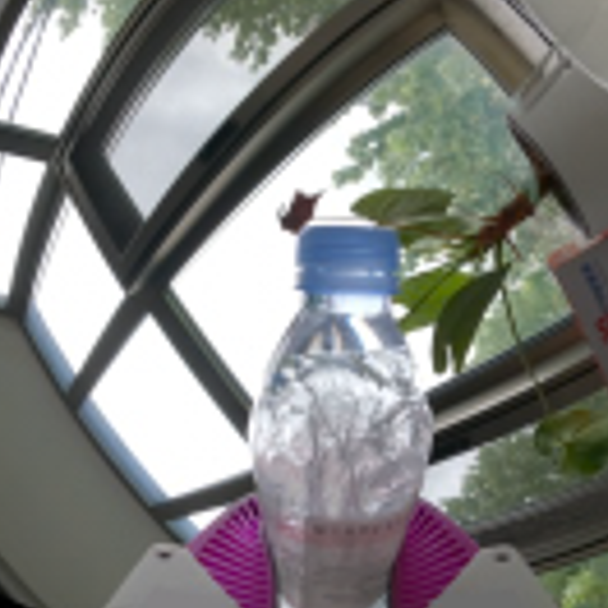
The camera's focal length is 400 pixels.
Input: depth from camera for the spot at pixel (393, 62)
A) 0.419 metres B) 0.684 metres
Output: B) 0.684 metres
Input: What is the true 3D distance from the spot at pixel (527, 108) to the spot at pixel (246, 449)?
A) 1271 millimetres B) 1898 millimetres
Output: A) 1271 millimetres
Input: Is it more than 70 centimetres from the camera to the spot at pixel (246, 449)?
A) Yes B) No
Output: A) Yes
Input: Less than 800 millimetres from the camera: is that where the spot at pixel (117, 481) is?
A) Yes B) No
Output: B) No
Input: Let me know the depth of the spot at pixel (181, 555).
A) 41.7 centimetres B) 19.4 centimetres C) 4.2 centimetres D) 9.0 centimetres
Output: D) 9.0 centimetres
